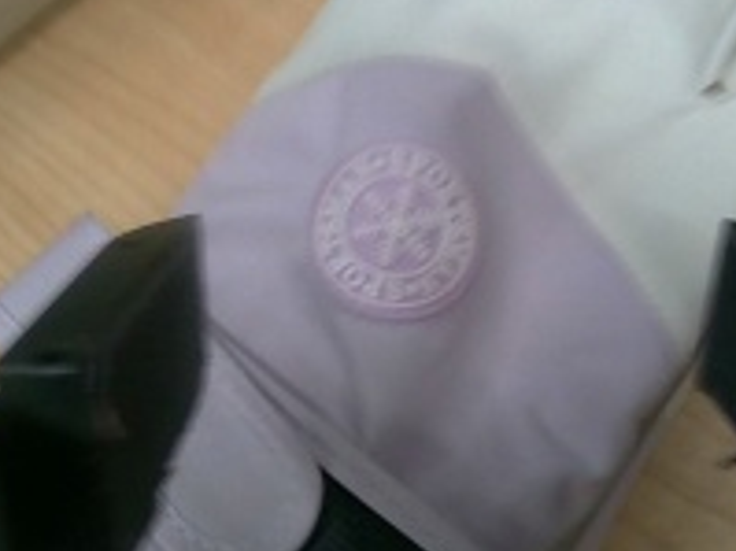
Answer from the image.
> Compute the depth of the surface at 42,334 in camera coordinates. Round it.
0.07 m
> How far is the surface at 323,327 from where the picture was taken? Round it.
0.13 m
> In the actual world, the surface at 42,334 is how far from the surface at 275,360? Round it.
0.06 m
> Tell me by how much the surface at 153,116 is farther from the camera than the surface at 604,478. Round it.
0.12 m
